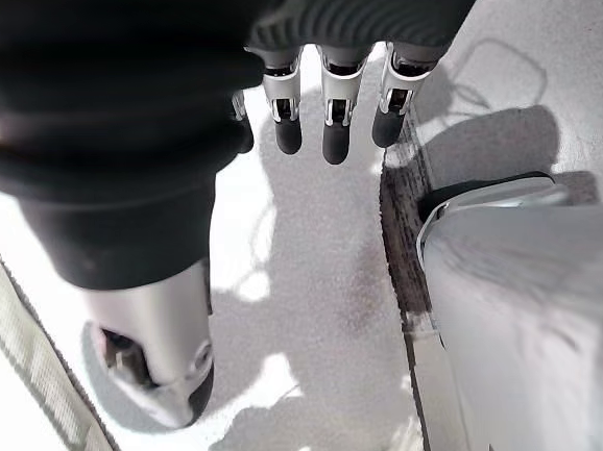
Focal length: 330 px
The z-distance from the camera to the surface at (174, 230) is 8.5 centimeters.
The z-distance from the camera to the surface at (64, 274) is 8.6 centimeters.
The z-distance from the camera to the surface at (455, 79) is 66.2 centimeters.
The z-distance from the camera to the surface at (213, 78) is 7.1 centimeters.
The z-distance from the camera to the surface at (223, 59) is 7.1 centimeters.
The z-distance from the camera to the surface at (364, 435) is 43.7 centimeters.
